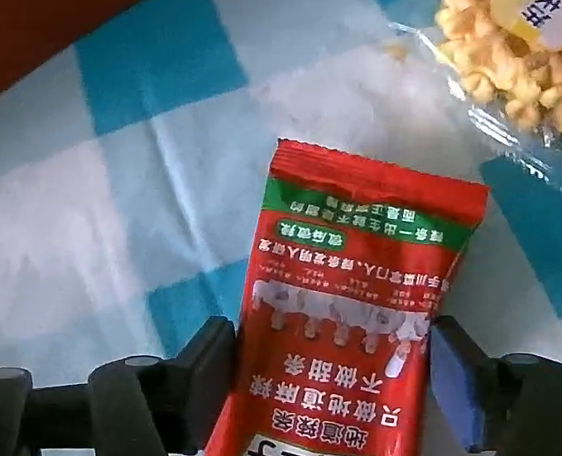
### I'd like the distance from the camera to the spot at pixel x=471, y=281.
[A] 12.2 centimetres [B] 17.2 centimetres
B

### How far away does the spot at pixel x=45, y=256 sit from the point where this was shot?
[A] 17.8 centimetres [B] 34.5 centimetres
A

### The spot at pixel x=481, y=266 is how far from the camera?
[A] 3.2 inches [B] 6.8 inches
B

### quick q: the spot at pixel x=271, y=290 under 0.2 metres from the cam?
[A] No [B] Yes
B

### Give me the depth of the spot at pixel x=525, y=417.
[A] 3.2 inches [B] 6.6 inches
A

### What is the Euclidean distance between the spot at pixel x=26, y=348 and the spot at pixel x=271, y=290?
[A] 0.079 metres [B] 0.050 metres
A

